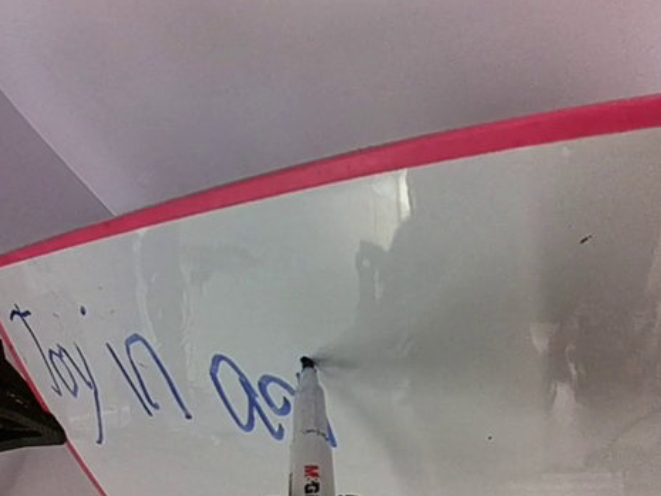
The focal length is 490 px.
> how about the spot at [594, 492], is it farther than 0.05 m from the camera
Yes.
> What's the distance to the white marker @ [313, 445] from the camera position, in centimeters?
10.7 cm.
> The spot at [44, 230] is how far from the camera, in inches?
30.8 in.
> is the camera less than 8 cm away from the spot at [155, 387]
No.
